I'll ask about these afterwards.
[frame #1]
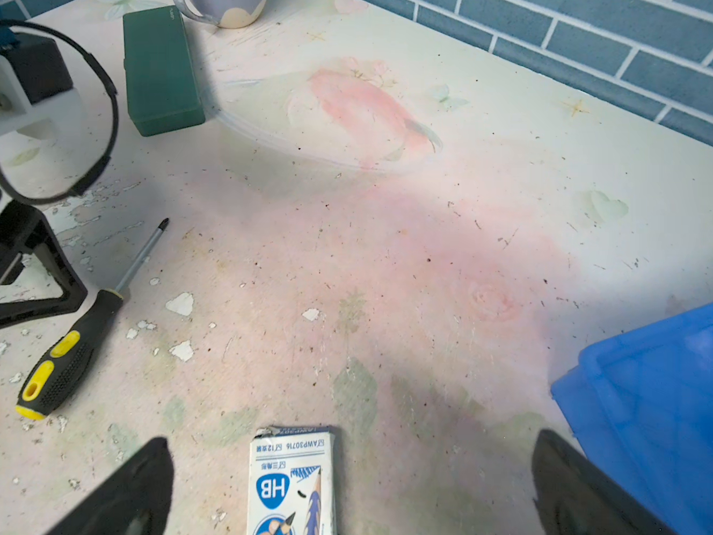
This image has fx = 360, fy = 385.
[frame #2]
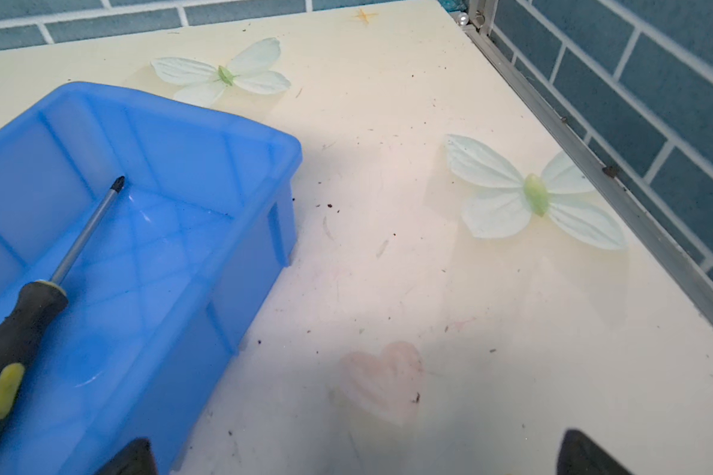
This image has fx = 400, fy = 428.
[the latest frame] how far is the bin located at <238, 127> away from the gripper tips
The bin located at <238, 127> is 13.7cm away.
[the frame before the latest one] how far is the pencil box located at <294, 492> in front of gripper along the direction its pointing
6.1cm ahead.
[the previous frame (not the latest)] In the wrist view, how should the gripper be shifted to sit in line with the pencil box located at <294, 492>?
Move 2.7cm to the left and 12.4cm down to align with the pencil box located at <294, 492>.
